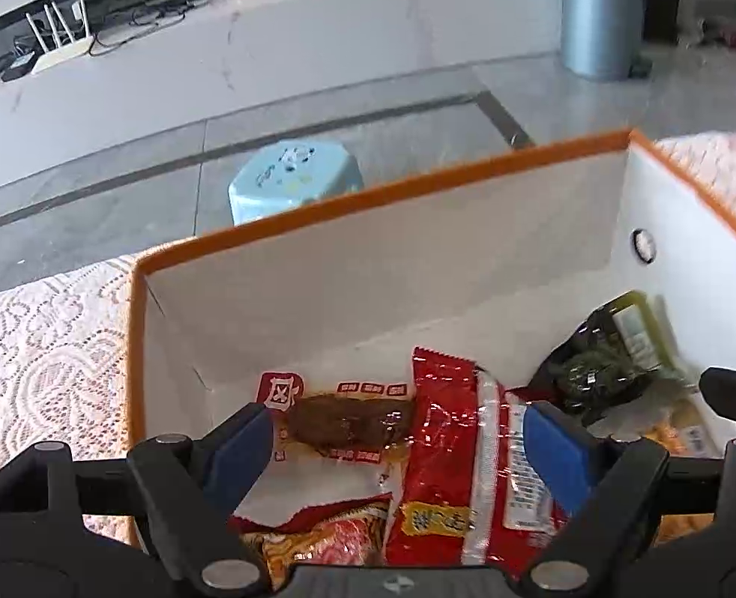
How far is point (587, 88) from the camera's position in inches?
54.85

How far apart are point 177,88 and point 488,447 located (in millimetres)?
1475

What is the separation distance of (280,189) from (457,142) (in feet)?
1.668

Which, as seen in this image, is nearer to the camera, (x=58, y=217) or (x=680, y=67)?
(x=58, y=217)

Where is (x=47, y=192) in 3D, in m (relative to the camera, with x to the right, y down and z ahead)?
(-0.930, -0.299, 1.409)

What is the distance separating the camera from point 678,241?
0.283 meters

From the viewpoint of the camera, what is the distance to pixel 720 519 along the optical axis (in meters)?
0.064

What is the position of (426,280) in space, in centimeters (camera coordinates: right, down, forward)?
(3.4, -1.1, 32.9)

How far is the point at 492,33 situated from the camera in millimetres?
1486

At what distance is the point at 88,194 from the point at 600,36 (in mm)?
1470

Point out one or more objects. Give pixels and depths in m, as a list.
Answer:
- long white counter (246, 34): 1.374 m
- grey bin (602, 4): 1.268 m
- light blue stool (294, 169): 0.993 m
- dark green pack (605, 357): 0.284 m

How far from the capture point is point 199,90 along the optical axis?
1.455 m

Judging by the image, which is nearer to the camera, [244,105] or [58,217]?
[58,217]

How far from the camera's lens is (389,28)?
1.437 meters

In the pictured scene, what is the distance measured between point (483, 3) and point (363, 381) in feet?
4.709

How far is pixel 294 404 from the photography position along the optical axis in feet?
1.042

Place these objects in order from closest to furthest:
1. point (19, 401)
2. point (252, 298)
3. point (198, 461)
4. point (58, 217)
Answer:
1. point (198, 461)
2. point (252, 298)
3. point (19, 401)
4. point (58, 217)

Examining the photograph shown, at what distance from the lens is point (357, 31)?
1.426 m
